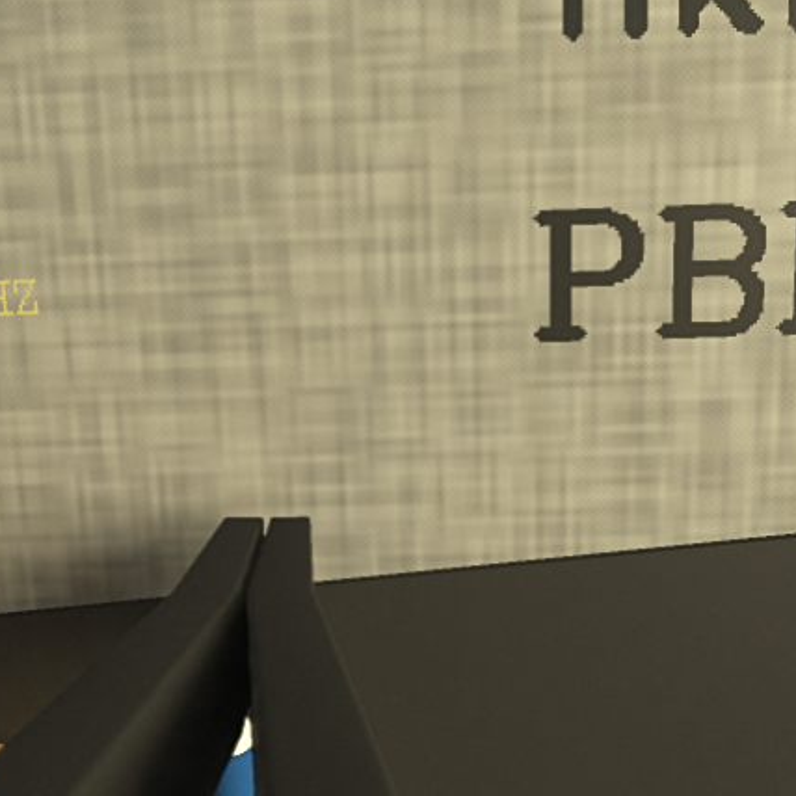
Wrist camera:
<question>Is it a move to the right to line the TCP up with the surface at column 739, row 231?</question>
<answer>Yes</answer>
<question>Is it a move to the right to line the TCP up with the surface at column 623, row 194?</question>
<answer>Yes</answer>
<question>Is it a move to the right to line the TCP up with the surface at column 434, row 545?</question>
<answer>Yes</answer>
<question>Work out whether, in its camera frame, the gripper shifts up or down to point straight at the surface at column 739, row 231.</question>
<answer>up</answer>
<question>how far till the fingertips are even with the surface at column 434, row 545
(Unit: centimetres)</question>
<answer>0.8</answer>
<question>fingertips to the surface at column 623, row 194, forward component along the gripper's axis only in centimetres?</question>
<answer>0.7</answer>
